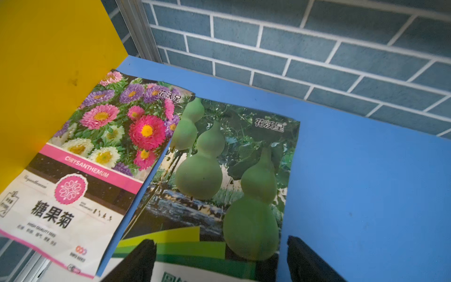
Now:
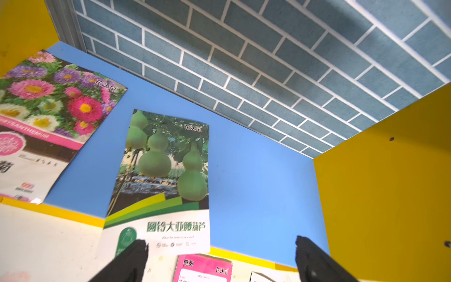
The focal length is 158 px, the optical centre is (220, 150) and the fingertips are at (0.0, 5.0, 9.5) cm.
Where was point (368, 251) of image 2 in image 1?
out of view
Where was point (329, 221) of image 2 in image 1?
out of view
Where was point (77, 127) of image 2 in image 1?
[138, 158]
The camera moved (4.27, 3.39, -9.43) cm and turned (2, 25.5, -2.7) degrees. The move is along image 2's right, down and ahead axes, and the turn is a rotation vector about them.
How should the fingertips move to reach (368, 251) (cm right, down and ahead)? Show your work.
Same point in image 1: out of view, so can't triangulate
Estimated depth: about 20.8 cm
Right of the camera: about 19.7 cm
Down from the camera: about 12.4 cm
From the fingertips = (right, down, depth) - fingertips = (19.7, 12.4, 20.8) - (0.0, 5.0, 9.5) = (19.7, 7.4, 11.3) cm
If I closed now, would that point be between the fingertips? no
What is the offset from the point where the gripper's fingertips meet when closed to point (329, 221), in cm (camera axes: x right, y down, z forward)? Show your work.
Same point in image 1: out of view, so can't triangulate
Estimated depth: about 26.6 cm
Right of the camera: about 18.5 cm
Down from the camera: about 11.1 cm
From the fingertips = (right, down, depth) - fingertips = (18.5, 11.1, 26.6) - (0.0, 5.0, 9.5) = (18.5, 6.1, 17.1) cm
If I closed now, would that point be between the fingertips? no
